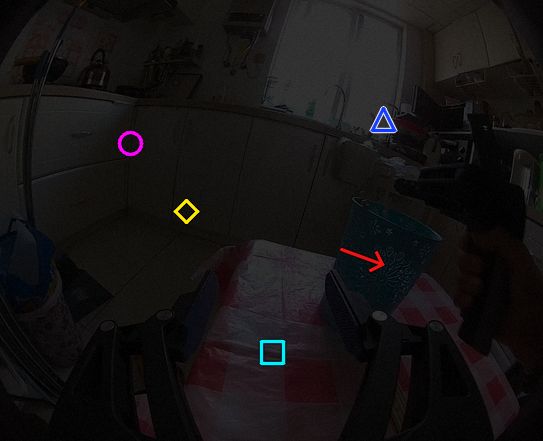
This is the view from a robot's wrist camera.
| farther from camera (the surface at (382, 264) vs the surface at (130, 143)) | The surface at (130, 143) |
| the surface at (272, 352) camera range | 7.4in |
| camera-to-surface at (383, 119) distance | 56.0in |
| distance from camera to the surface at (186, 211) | 45.5in |
